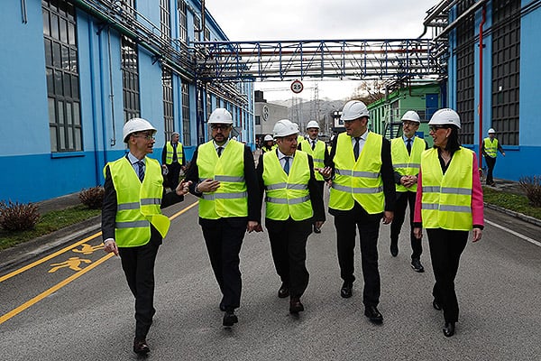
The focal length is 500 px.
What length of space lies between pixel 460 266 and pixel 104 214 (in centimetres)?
479

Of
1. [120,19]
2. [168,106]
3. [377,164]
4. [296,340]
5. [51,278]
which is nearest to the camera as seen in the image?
[296,340]

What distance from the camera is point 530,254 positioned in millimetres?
7430

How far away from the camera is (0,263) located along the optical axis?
7184 millimetres

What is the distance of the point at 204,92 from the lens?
114ft

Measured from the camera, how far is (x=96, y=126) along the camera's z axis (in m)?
17.8

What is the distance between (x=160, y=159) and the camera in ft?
81.8

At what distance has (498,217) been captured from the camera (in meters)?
11.0

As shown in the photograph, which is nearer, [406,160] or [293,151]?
[293,151]

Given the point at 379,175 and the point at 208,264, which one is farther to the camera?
the point at 208,264

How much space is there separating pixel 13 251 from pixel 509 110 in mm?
16538

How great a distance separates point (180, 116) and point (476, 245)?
943 inches

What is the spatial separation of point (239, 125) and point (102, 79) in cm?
3395

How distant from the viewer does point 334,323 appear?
4691 millimetres

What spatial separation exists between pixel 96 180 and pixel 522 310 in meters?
15.7

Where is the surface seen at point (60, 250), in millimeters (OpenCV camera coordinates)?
(-3520, 1173, 8383)

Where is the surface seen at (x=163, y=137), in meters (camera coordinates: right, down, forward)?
(-5.64, -2.26, 26.36)

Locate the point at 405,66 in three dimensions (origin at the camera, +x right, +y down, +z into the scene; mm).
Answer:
(7336, -6207, 27172)

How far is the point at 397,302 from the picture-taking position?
5250 millimetres

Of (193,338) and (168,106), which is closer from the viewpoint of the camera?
(193,338)

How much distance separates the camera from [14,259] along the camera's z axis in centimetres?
747

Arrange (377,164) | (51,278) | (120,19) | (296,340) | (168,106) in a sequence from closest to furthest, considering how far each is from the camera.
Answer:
(296,340)
(377,164)
(51,278)
(120,19)
(168,106)

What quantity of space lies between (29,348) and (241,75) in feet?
80.4
